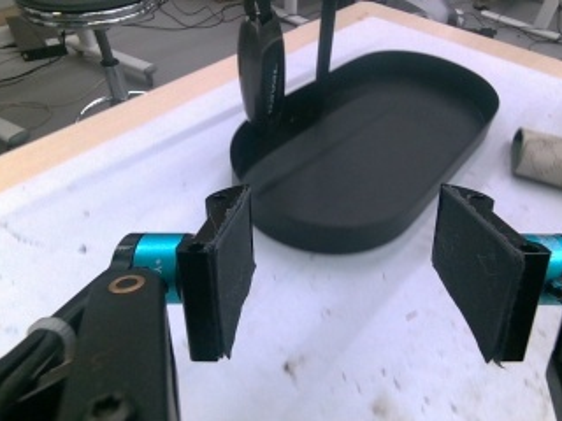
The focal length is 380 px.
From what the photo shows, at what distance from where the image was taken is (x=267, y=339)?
0.714 ft

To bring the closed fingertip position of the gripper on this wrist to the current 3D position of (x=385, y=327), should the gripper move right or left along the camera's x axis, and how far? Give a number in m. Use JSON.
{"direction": "right", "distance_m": 0.044}

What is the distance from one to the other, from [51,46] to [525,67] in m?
1.983

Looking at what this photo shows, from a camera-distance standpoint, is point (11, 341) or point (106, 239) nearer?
point (11, 341)

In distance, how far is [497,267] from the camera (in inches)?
3.00

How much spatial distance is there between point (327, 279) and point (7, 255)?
0.206 m

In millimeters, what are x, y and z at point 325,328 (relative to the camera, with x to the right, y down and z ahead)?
(27, 70, 222)

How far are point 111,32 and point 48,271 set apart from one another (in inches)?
85.07

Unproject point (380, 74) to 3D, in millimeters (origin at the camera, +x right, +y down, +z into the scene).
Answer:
(113, -155, 426)

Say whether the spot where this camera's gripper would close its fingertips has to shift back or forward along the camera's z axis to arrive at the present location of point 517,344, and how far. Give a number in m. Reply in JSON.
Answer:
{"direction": "back", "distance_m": 0.037}

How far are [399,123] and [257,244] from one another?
0.212 m

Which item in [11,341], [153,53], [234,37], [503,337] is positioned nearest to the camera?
[503,337]

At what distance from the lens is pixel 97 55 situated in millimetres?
1794

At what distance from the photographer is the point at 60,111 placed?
1.526 meters

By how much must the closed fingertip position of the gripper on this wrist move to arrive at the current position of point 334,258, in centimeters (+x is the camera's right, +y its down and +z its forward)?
(1.8, 2.5, 14.6)

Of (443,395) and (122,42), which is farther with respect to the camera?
(122,42)

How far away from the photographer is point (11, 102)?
155.5cm

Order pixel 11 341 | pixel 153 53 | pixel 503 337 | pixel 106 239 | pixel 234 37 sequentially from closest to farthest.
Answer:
pixel 503 337
pixel 11 341
pixel 106 239
pixel 153 53
pixel 234 37

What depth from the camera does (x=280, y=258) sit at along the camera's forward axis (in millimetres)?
258

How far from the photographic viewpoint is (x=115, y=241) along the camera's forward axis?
266 mm

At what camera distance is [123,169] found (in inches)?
12.55

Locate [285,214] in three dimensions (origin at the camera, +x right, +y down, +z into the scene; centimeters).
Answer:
(0.3, 0.3, 24.4)

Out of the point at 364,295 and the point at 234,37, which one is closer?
the point at 364,295

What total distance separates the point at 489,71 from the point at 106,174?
468 mm

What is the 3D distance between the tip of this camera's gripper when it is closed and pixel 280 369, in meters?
0.123

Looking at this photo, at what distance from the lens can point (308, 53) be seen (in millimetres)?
496

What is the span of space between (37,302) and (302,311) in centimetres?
15.5
